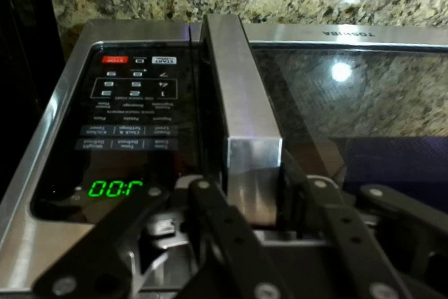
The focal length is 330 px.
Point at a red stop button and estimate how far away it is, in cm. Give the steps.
Pixel: (109, 59)
Edge pixels: (102, 59), (127, 59)
Apparent size = 127 - 102 = 25 px
Real size ≈ 2.0 cm
Depth = focal length × real size / apparent size = 330 × 2.0 / 25 = 26.4 cm
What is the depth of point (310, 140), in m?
0.201
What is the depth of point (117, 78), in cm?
24.1
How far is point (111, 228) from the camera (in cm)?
10.0
